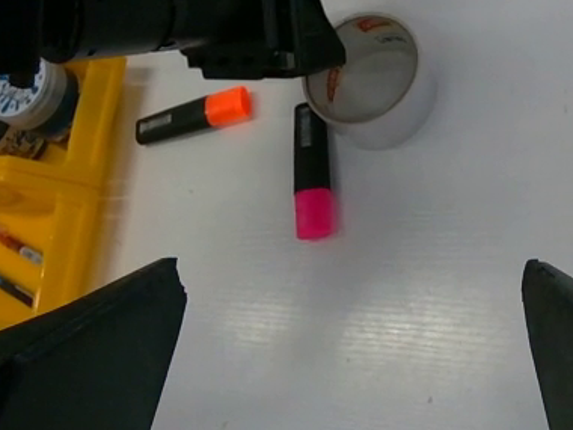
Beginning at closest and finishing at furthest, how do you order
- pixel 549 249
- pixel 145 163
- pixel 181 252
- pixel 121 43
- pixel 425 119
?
pixel 121 43, pixel 549 249, pixel 425 119, pixel 181 252, pixel 145 163

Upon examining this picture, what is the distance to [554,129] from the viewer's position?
14.32 inches

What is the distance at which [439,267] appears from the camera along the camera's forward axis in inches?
14.78

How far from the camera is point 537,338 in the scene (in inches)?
5.15

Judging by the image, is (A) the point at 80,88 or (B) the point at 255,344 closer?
(B) the point at 255,344

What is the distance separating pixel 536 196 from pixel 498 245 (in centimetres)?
3.9

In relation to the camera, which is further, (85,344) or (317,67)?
(317,67)

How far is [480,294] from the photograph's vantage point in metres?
0.359

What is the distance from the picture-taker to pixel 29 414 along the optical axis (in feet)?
0.300

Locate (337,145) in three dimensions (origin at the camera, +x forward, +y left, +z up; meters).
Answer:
(0.434, -0.038, 0.051)

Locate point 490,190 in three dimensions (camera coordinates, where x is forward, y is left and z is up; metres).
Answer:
(0.372, -0.133, 0.016)

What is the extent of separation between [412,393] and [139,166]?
29.4 centimetres

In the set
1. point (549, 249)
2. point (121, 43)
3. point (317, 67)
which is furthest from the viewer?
point (317, 67)

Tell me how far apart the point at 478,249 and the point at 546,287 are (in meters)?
0.251

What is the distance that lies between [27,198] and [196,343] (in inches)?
7.39

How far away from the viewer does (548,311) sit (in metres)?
0.122

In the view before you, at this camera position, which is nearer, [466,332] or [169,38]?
[169,38]

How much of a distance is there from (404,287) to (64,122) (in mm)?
312

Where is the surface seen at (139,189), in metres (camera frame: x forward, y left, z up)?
(0.510, 0.119, 0.021)

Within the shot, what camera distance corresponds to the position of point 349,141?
0.426 metres

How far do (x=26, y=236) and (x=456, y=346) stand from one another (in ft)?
1.262

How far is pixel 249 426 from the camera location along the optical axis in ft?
1.337

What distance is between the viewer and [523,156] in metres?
0.369
